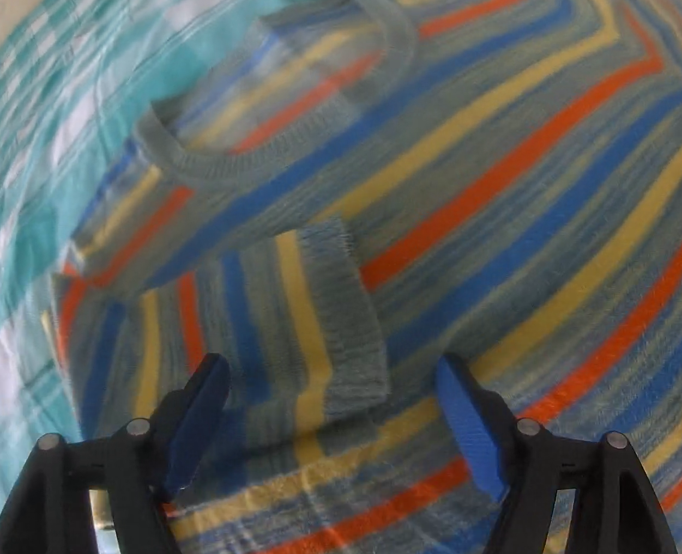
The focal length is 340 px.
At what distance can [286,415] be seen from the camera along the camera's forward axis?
0.10m

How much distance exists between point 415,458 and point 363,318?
0.152 feet

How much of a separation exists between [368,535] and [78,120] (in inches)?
13.29

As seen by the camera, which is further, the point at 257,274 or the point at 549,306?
the point at 257,274

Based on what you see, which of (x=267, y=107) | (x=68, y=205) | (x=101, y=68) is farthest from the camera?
(x=101, y=68)

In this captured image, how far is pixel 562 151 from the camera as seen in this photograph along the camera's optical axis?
3.67 inches

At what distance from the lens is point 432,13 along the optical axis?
0.12 m

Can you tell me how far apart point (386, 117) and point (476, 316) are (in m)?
0.08

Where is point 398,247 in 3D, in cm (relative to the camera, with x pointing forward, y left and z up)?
(10.2, -1.8, 0.9)

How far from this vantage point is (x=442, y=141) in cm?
10.6

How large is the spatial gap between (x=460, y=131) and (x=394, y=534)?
0.14m

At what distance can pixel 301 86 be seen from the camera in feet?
0.41

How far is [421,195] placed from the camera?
0.10 meters

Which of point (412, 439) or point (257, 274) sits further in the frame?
point (257, 274)

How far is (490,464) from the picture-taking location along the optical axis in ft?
0.22

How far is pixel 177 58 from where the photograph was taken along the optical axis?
16.4cm

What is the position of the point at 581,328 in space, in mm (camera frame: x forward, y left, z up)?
(80, -71, -16)

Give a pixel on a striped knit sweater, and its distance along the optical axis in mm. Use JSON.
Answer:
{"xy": [524, 194], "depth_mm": 95}
